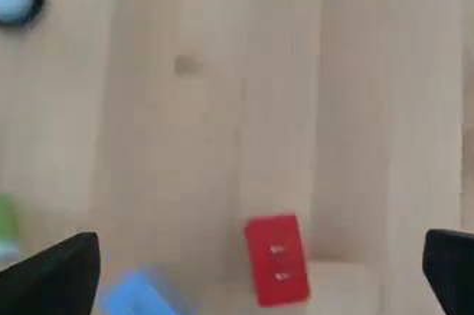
The red block at (273, 232): which way does the blue block at (137, 305) have to move to get there, right or left?
a: right b: left

a

Which way does the red block at (273, 232) have to go in the picture to reach the blue block at (137, 305)? Up or down?
a: down b: up

a

